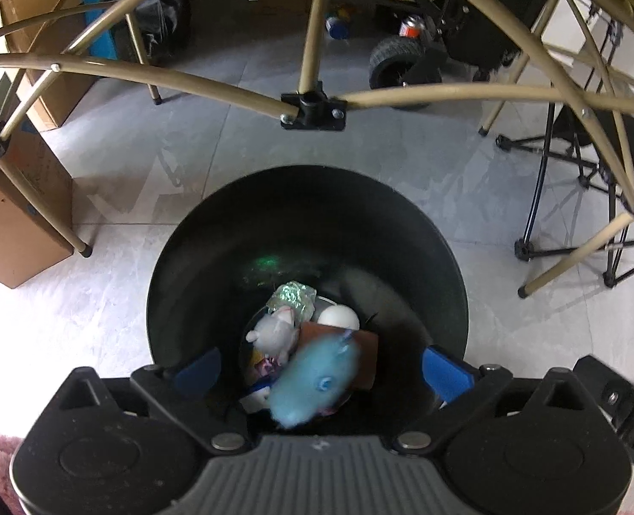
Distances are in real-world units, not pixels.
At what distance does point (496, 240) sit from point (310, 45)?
0.504 metres

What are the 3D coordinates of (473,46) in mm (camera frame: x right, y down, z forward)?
(382, -527, 588)

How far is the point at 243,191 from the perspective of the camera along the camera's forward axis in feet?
0.784

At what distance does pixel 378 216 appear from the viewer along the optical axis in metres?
0.264

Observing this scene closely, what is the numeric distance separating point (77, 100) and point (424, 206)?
1015mm

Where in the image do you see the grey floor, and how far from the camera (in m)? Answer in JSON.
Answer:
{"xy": [111, 283], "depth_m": 0.468}

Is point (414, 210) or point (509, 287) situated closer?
point (414, 210)

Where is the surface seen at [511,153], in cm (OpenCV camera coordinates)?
(49.1, -26.8, 66.8)

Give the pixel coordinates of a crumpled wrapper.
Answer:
[292,299]

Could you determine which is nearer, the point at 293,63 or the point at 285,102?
the point at 285,102

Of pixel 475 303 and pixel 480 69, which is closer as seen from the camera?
pixel 475 303

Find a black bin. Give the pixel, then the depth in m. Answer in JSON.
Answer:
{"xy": [307, 224], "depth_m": 0.301}

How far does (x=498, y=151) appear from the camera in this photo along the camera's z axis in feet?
2.182

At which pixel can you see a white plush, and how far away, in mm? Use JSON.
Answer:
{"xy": [275, 331], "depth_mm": 342}

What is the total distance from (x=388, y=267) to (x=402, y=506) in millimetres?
276

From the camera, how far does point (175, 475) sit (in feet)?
0.146

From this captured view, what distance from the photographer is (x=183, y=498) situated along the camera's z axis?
0.039 meters

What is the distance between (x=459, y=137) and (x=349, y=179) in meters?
0.574

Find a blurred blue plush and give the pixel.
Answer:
[314,385]

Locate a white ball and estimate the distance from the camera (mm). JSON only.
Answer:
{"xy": [339, 316], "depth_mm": 412}

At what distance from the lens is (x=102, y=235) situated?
0.505 metres

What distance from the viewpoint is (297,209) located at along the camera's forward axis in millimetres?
278

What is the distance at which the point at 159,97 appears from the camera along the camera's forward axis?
654 mm
